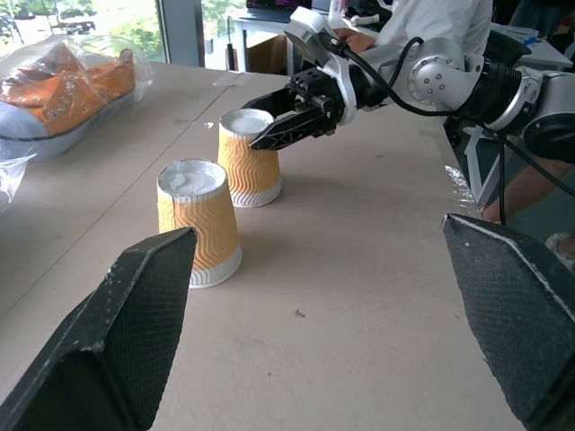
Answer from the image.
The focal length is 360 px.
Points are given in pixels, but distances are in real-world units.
### how far pixel (x=502, y=88) from pixel (x=560, y=95)
Write numbers in words.
Two inches.

### Not the pixel distance, the real one: how far is pixel (x=280, y=187) from pixel (x=229, y=306)? Write numbers in words.
Six inches.

### Pixel (x=229, y=306) is how far from the camera? Write numbers in words.
Eleven inches.

### What distance separates pixel (x=280, y=187) from the camera? Write numbers in words.
Sixteen inches.

